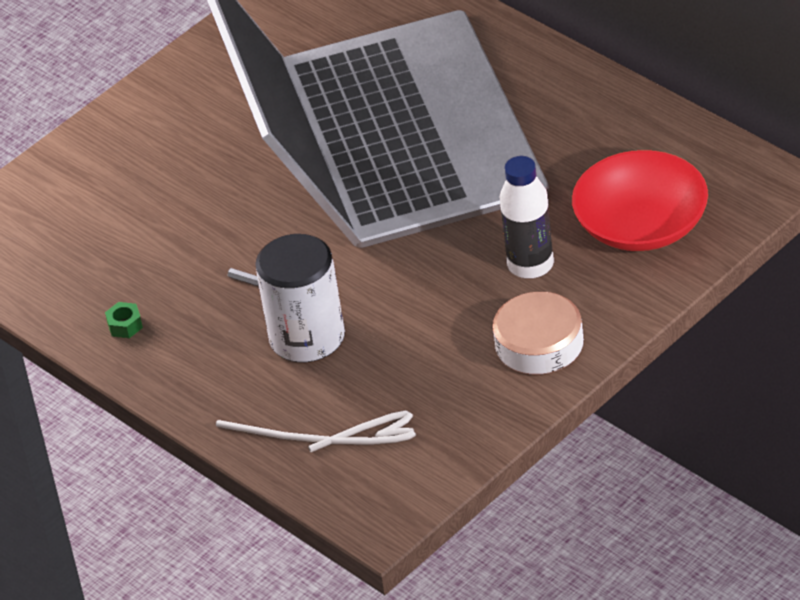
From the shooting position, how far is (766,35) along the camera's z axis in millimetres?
3597

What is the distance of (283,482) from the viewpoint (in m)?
3.379

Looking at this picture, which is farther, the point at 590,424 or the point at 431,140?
the point at 590,424

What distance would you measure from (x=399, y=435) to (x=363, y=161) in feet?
1.249

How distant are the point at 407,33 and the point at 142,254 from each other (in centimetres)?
40.0

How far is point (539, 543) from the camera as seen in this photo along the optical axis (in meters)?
4.145

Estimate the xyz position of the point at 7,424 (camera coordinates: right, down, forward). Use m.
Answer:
(-0.304, 0.096, 2.783)

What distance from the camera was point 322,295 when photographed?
3.433m

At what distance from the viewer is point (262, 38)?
3.733 meters

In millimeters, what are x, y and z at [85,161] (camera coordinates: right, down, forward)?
(-326, -144, 3728)

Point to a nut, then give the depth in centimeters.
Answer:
[122,314], 355.2 centimeters

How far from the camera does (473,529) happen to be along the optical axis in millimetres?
4171

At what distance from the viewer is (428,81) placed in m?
3.743

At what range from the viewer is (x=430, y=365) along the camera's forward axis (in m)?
3.468

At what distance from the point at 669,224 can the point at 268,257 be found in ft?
1.362

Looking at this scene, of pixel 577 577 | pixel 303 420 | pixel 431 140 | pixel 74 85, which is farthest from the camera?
pixel 74 85

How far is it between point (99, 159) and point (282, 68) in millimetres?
213

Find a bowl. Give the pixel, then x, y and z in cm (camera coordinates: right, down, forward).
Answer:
[640,199], at (24.1, -10.1, 359.6)

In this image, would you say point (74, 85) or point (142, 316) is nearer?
point (142, 316)
